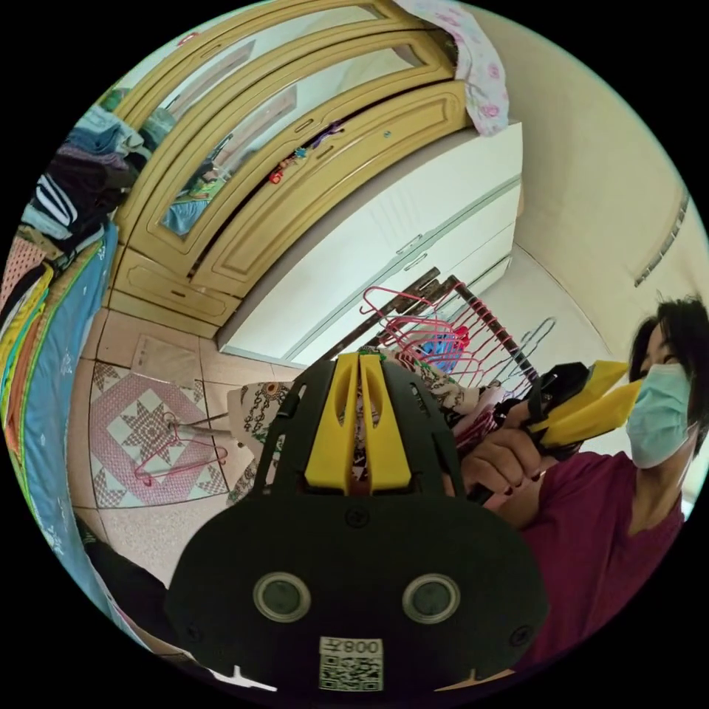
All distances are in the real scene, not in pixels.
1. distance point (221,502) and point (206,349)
Best guess: 1.171m.
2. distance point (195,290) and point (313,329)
Best guess: 1.096m.
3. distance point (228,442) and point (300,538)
Best guess: 1.502m.
